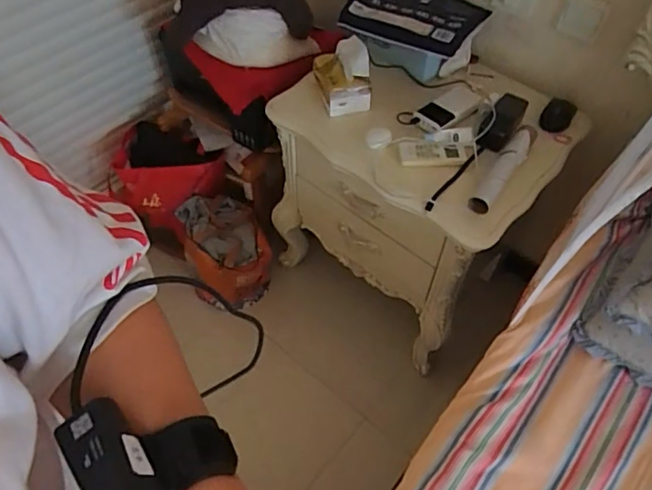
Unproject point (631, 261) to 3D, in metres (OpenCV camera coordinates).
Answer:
(0.539, 0.029, 0.943)

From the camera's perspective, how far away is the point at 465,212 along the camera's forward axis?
1.004m

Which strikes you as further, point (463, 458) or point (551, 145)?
point (551, 145)

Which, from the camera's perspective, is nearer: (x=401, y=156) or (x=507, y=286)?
(x=401, y=156)

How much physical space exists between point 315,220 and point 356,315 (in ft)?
1.118

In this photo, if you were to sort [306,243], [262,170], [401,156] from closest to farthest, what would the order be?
[401,156]
[262,170]
[306,243]

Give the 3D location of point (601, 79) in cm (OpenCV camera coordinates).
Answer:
(62.4, -37.4, 121.2)

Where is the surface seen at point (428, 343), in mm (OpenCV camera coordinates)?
(247, 236, 1280)

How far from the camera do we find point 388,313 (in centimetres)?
147.9

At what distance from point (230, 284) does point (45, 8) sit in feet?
2.655

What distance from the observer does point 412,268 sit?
3.857 ft

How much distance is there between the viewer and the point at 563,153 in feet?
3.701

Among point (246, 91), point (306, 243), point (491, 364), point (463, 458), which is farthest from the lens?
point (306, 243)

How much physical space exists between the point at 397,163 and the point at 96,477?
2.944ft

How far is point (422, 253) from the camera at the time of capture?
111.2 centimetres

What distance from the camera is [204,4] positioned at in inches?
49.34

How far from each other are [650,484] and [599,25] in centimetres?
88.5

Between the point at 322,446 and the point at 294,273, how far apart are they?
0.502m

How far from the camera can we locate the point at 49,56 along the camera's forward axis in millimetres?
1407

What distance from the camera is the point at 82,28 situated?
54.07 inches

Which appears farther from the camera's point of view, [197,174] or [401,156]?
[197,174]

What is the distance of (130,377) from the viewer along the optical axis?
0.326m

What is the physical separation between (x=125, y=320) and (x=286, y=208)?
107.6 cm
